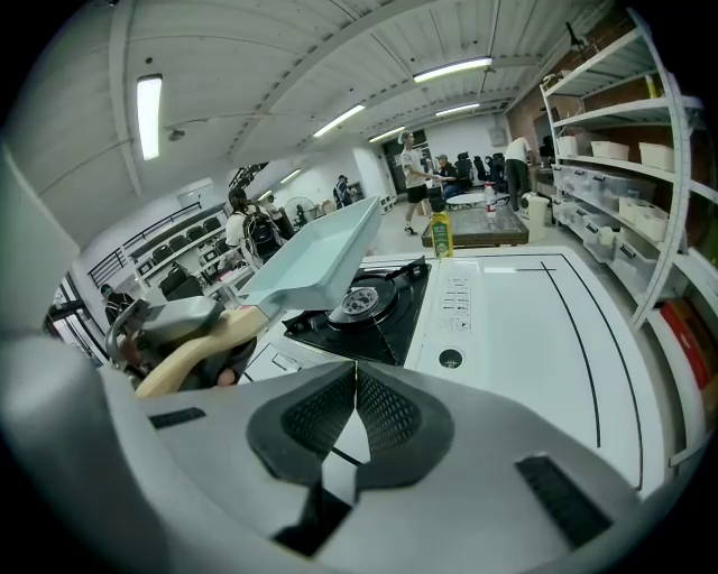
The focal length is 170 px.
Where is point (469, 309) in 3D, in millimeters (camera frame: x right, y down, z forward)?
(140, 37, 192)

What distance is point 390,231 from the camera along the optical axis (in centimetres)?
371.8

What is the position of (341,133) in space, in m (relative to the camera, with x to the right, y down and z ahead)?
(-0.530, -4.404, 4.103)

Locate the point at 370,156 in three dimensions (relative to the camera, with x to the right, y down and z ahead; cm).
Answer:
(39.0, -425.9, 500.4)

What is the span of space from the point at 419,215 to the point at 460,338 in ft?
14.713

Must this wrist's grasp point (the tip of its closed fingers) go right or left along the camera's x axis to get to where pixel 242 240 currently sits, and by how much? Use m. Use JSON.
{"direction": "left", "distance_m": 1.105}

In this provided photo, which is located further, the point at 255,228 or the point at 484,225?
the point at 255,228

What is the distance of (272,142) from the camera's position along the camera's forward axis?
124.71 inches

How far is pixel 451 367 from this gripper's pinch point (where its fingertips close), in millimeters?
111

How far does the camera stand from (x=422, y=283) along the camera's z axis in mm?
273

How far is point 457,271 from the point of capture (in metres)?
0.262

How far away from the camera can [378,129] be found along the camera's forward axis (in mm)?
4263

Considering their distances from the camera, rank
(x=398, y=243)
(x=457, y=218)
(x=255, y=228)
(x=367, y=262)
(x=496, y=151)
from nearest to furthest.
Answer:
1. (x=367, y=262)
2. (x=457, y=218)
3. (x=255, y=228)
4. (x=398, y=243)
5. (x=496, y=151)

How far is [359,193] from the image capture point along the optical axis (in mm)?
5062

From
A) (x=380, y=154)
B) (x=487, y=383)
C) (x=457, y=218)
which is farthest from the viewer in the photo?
(x=380, y=154)

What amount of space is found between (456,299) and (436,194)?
26.7 centimetres

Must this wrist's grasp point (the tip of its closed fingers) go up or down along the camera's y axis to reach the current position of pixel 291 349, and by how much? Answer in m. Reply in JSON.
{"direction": "down", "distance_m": 0.055}

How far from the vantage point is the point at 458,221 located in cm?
107.1

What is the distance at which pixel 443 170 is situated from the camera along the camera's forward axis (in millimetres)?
3108

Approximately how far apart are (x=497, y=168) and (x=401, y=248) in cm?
351.2

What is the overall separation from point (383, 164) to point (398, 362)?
7032mm

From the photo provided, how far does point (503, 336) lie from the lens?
0.216m

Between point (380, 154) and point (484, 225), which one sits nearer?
point (484, 225)

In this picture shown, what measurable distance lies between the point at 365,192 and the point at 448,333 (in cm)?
555.1

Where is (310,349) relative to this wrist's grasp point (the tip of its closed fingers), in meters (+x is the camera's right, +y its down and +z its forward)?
(-0.065, 0.047, 0.127)

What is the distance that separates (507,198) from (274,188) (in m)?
7.541

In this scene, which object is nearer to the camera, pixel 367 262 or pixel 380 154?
pixel 367 262
